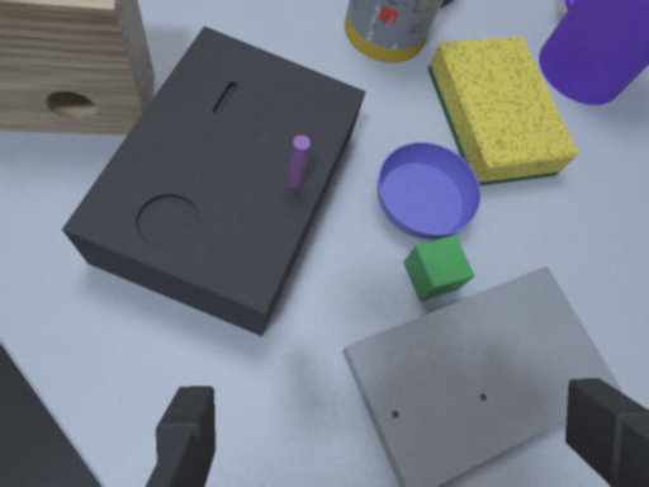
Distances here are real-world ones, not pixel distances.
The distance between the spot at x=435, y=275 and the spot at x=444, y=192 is 82 mm.
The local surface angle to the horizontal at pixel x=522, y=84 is 0°.
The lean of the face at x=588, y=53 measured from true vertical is 0°.
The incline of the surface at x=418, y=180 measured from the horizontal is 0°.
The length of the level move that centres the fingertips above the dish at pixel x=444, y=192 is 176 mm.
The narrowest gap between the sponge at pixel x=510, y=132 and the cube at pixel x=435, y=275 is 61 mm.
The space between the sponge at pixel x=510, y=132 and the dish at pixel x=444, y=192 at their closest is 7 mm.
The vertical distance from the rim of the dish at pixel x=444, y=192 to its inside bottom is 18 mm.
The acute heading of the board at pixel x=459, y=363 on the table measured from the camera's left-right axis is 23°.
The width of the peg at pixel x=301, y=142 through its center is 8 mm.
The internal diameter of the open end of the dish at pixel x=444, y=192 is 69 mm.
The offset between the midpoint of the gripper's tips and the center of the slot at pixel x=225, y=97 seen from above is 204 mm.
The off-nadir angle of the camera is 25°.
